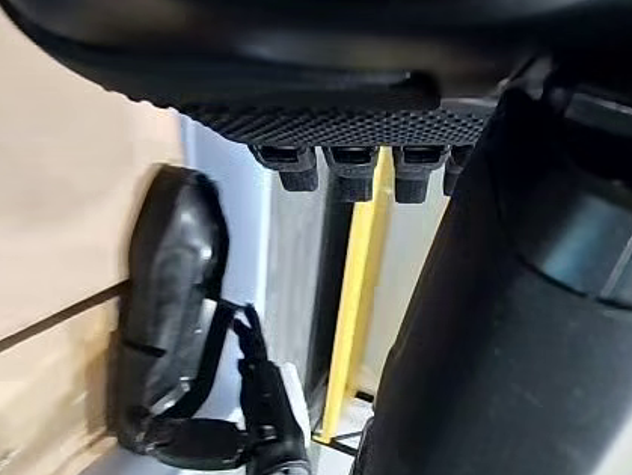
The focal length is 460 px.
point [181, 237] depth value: 42.1 centimetres
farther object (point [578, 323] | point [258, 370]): point [258, 370]
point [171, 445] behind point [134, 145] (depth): 7.7 centimetres
